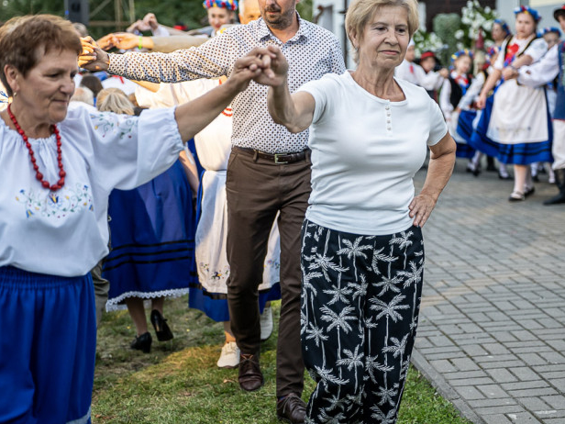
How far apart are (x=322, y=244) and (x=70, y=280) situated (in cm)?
99

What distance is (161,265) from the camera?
6026mm

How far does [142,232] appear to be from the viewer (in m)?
6.00

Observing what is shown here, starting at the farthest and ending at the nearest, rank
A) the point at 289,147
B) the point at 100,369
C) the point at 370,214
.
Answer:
the point at 100,369 → the point at 289,147 → the point at 370,214

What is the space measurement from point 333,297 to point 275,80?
92cm

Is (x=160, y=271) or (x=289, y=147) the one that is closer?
(x=289, y=147)

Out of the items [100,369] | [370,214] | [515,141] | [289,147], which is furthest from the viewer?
[515,141]

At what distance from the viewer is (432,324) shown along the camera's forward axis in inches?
242

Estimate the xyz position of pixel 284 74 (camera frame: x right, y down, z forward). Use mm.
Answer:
(7, -446, 2935)

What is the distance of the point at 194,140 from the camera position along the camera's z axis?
599cm

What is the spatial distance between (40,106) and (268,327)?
3563 millimetres

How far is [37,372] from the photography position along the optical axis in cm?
287

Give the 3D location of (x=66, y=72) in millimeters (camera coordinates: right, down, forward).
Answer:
(-669, -433, 2802)

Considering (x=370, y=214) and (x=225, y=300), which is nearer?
(x=370, y=214)

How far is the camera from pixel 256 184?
15.3ft

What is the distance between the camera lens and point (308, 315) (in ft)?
11.4

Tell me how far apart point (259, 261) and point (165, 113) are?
6.63 feet

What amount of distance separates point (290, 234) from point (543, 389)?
1.60 metres

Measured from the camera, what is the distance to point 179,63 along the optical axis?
179 inches

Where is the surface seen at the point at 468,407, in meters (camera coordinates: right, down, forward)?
(0.95, 1.00, 4.62)

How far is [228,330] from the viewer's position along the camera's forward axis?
571cm

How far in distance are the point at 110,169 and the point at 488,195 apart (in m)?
9.34

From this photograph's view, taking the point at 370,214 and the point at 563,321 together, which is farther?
the point at 563,321
